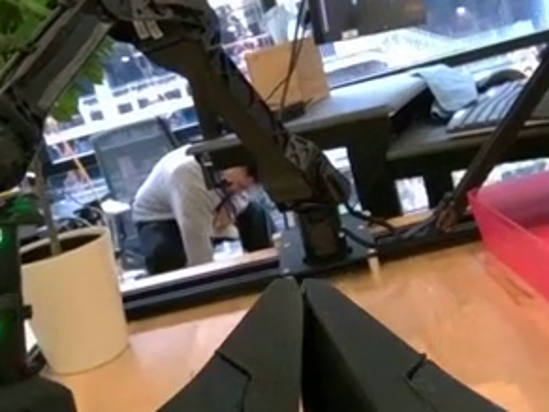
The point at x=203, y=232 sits 210.7 cm from the camera.
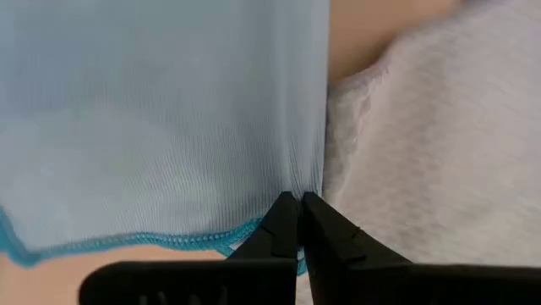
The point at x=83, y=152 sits 11.2 cm from the camera.
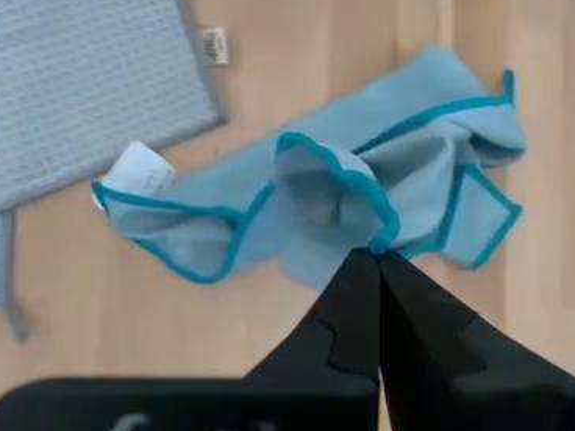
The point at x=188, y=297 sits 33.5 cm from the camera.
